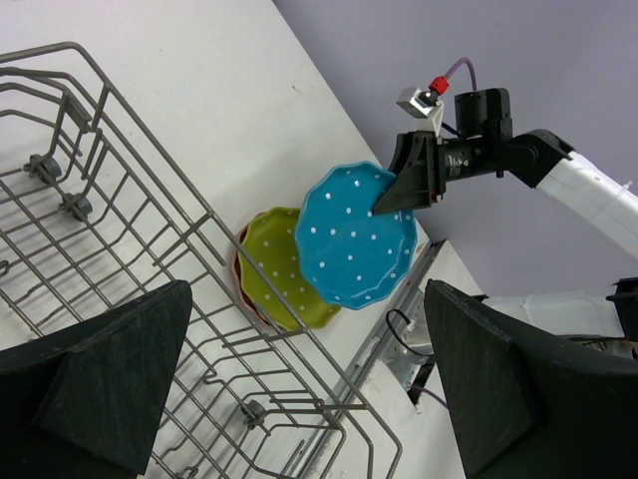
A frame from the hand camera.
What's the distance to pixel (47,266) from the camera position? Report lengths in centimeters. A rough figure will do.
41 centimeters
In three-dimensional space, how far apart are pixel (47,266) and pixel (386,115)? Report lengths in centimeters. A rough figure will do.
69 centimeters
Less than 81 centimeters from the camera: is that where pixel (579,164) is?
yep
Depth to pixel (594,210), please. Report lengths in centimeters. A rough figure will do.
48 centimeters
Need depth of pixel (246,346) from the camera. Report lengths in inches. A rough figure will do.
21 inches
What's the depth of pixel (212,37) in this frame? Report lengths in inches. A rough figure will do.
26 inches
